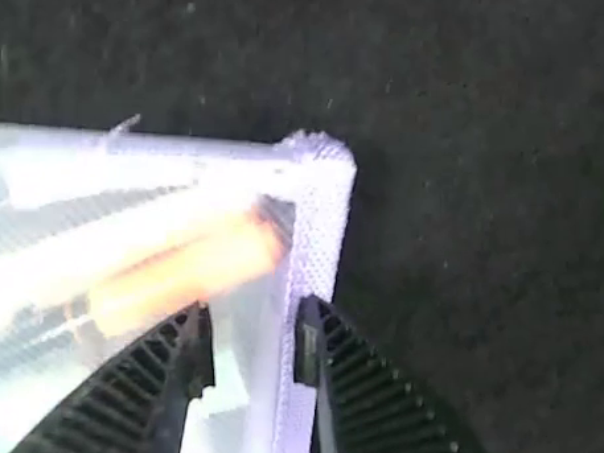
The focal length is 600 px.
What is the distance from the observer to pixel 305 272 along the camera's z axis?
0.149m

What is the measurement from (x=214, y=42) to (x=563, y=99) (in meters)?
0.080

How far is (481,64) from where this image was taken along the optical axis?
13.8cm

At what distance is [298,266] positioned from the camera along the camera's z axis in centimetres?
14.9

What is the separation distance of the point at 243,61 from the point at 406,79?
3.7 cm

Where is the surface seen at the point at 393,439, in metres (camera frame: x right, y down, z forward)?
(0.014, 0.033, 0.092)

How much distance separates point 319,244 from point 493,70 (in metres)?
0.056

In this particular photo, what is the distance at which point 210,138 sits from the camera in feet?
0.465

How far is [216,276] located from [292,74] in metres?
0.052

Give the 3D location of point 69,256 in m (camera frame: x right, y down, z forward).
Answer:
(-0.057, 0.007, 0.144)

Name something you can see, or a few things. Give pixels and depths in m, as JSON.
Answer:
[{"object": "pouch", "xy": [48, 266], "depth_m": 0.144}]

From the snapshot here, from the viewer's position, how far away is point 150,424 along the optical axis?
0.305 feet

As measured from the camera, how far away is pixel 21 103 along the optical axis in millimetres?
137

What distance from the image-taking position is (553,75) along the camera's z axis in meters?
0.140

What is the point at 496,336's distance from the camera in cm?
16.3
